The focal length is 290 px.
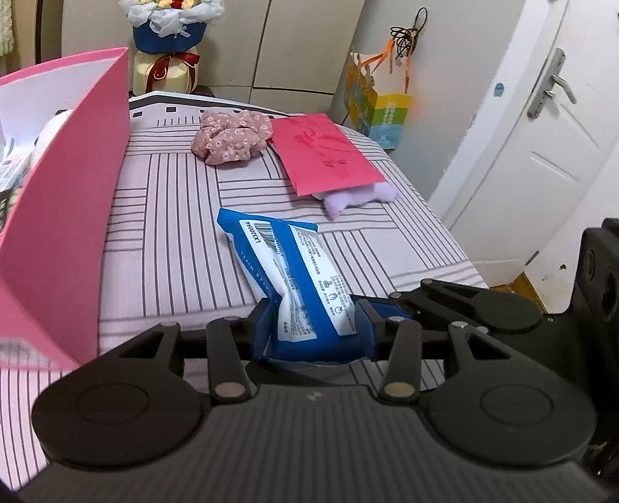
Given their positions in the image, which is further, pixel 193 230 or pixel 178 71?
pixel 178 71

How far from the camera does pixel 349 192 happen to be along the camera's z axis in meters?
0.281

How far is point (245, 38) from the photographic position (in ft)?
2.579

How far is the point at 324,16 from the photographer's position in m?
0.808

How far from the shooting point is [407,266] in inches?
10.49

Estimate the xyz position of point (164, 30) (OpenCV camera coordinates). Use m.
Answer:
(-0.335, -0.473, 0.461)

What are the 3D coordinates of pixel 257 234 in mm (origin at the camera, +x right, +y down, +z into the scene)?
(-35, -3, 181)

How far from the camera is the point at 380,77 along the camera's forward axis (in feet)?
2.147

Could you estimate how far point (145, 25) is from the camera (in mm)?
445

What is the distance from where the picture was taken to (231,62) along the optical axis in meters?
0.833

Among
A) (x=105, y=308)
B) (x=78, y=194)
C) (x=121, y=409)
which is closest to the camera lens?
(x=121, y=409)

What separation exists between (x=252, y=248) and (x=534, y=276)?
5.297ft

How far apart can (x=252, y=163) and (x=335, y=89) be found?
94.5 centimetres

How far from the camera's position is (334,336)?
14.9 centimetres

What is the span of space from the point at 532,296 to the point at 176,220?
1.675 meters

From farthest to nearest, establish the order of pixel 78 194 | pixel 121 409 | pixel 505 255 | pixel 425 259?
1. pixel 505 255
2. pixel 425 259
3. pixel 78 194
4. pixel 121 409

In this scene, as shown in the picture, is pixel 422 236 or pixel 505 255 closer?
pixel 422 236

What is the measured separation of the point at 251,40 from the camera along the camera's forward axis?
796 millimetres

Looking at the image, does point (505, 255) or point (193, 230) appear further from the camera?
point (505, 255)

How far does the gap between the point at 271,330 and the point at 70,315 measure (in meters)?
0.108

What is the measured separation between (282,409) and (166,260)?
181mm

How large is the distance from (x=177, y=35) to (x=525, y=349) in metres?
0.802

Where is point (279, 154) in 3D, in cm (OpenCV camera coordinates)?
(-3.6, -9.2, 30.3)
